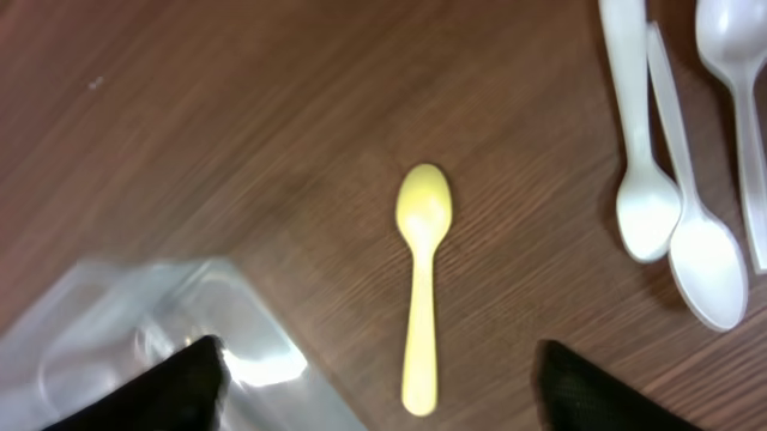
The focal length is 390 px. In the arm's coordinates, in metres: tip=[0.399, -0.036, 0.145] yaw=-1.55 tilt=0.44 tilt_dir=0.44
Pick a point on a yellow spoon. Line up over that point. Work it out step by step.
Yellow spoon: pixel (424, 208)
Going straight down, the gripper lands at: (425, 263)
Offset right in the image ≈ 0.000 m
Offset up in the image ≈ 0.034 m
Image right, in the arm's axes = (cos(yaw), sin(yaw)) = (cos(-1.55), sin(-1.55)) = (0.021, -1.000)
Image up, in the arm's axes = (-sin(yaw), cos(yaw)) = (1.000, 0.021)
Move = offset right · image right + offset up · image up = 0.000 · (0.021, -1.000) + 0.034 · (1.000, 0.021) = (0.034, 0.001) m
Target = tip + move = (0.399, -0.036) + (0.034, 0.001) = (0.433, -0.035) m
Length of the move = √(0.034² + 0.001²) = 0.034 m
Already lined up (within 0.02 m)? 0.034 ≥ 0.02, so no
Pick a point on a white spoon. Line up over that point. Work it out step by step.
White spoon: pixel (704, 252)
Going straight down, the gripper lands at: (425, 263)
Offset right in the image ≈ 0.150 m
Offset up in the image ≈ 0.013 m
Image right, in the arm's axes = (cos(yaw), sin(yaw)) = (cos(-1.55), sin(-1.55)) = (0.021, -1.000)
Image up, in the arm's axes = (-sin(yaw), cos(yaw)) = (1.000, 0.021)
Move = offset right · image right + offset up · image up = 0.150 · (0.021, -1.000) + 0.013 · (1.000, 0.021) = (0.016, -0.150) m
Target = tip + move = (0.399, -0.036) + (0.016, -0.150) = (0.415, -0.186) m
Length of the move = √(0.016² + (-0.150)²) = 0.151 m
Already lined up (within 0.02 m)? 0.151 ≥ 0.02, so no
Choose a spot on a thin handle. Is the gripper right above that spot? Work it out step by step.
Thin handle: pixel (747, 123)
Going straight down, the gripper lands at: (425, 263)
Offset right in the image ≈ 0.172 m
Offset up in the image ≈ 0.081 m
Image right, in the arm's axes = (cos(yaw), sin(yaw)) = (cos(-1.55), sin(-1.55)) = (0.021, -1.000)
Image up, in the arm's axes = (-sin(yaw), cos(yaw)) = (1.000, 0.021)
Move = offset right · image right + offset up · image up = 0.172 · (0.021, -1.000) + 0.081 · (1.000, 0.021) = (0.085, -0.170) m
Target = tip + move = (0.399, -0.036) + (0.085, -0.170) = (0.484, -0.206) m
Length of the move = √(0.085² + (-0.170)²) = 0.190 m
Lined up (within 0.02 m)? 0.190 ≥ 0.02, so no
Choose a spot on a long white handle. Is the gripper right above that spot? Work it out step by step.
Long white handle: pixel (632, 105)
Going straight down, the gripper lands at: (425, 263)
Offset right in the image ≈ 0.115 m
Offset up in the image ≈ 0.094 m
Image right, in the arm's axes = (cos(yaw), sin(yaw)) = (cos(-1.55), sin(-1.55)) = (0.021, -1.000)
Image up, in the arm's axes = (-sin(yaw), cos(yaw)) = (1.000, 0.021)
Move = offset right · image right + offset up · image up = 0.115 · (0.021, -1.000) + 0.094 · (1.000, 0.021) = (0.096, -0.113) m
Target = tip + move = (0.399, -0.036) + (0.096, -0.113) = (0.495, -0.149) m
Length of the move = √(0.096² + (-0.113)²) = 0.148 m
Lined up (within 0.02 m)? 0.148 ≥ 0.02, so no
